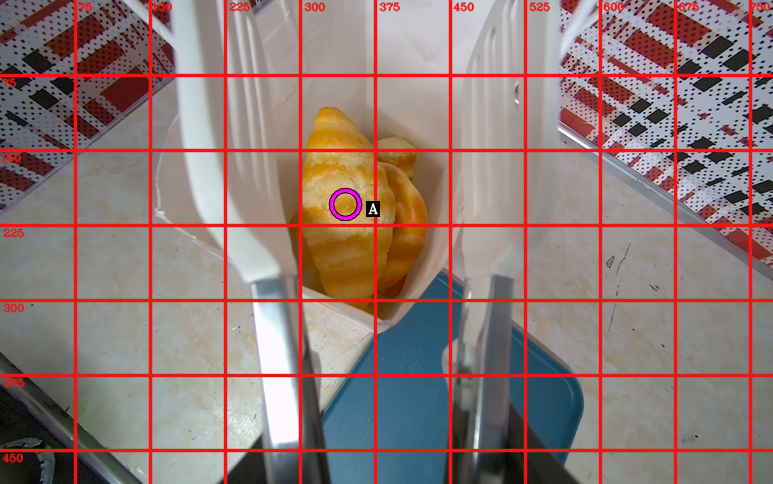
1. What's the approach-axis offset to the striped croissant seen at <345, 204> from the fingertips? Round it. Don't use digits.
Four inches.
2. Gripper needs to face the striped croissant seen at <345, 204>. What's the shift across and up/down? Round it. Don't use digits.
Left by one inch, up by one inch.
